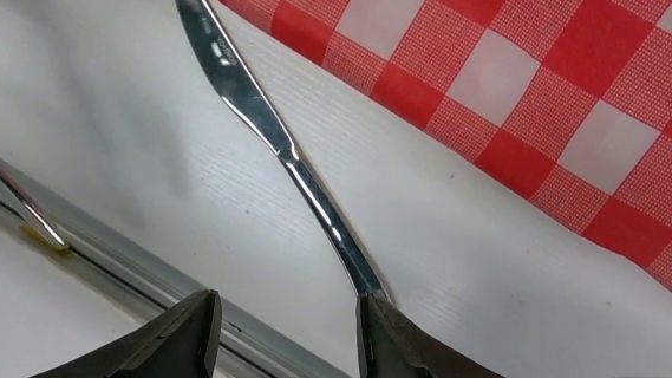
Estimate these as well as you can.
What side-to-side motion aligns the claw with the shiny steel utensil at x=224, y=67 (cm)?
Answer:
Left by 3.8 cm.
What side-to-side motion aligns the claw with the cloth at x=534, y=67 (cm)?
Answer:
Right by 10.3 cm.
If the hand keeps moving straight where it points, how far until the fingertips are level with the shiny steel utensil at x=224, y=67 (cm)?
Answer:
14.7 cm.
What is the depth gap between the gripper fingertips and the cloth, along the approach direction only (cm)?
Answer:
10.2 cm.
